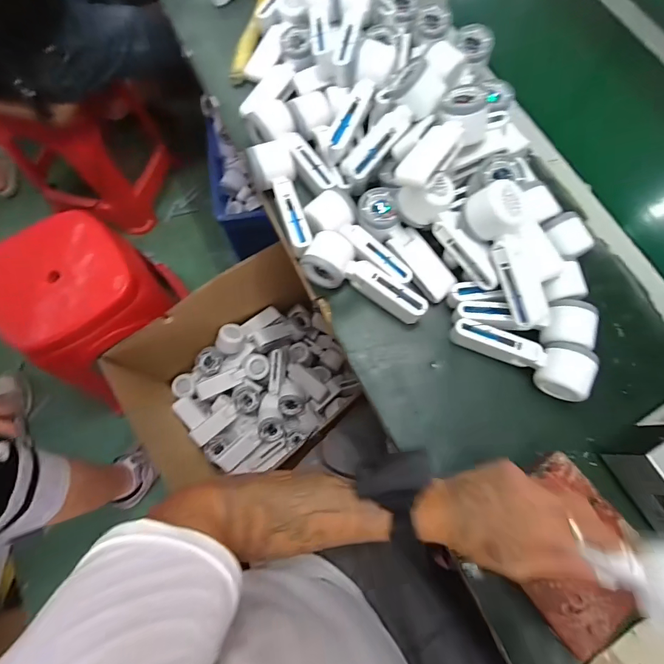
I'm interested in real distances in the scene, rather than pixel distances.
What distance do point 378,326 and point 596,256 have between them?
0.32m

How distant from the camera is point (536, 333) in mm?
486

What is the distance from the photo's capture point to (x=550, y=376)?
453 mm

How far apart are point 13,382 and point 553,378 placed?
52.46 inches

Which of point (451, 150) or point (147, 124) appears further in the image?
point (147, 124)

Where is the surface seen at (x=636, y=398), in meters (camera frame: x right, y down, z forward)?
(0.381, 0.083, 0.476)

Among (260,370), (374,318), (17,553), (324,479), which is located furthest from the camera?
(17,553)

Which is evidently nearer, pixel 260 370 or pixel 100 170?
pixel 260 370

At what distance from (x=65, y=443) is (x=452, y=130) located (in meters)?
1.19

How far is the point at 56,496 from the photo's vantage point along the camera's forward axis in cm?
74.3

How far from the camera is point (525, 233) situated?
1.482ft

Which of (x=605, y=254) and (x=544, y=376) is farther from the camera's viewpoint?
(x=605, y=254)

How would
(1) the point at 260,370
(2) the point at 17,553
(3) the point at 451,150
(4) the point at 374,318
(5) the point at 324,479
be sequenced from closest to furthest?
(5) the point at 324,479, (3) the point at 451,150, (4) the point at 374,318, (1) the point at 260,370, (2) the point at 17,553

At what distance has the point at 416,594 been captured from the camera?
548mm

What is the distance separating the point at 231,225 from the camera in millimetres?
1061

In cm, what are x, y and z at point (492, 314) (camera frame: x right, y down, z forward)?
(20.0, -2.2, 47.4)

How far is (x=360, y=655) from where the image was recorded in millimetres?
363

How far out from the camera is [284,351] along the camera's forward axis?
35.87 inches

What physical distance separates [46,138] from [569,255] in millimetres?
1264

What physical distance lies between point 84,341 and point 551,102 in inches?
49.28

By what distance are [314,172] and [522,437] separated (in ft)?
1.43

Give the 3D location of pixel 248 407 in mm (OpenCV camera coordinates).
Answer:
(-184, 165, 876)

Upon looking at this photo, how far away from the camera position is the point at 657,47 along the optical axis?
0.73m
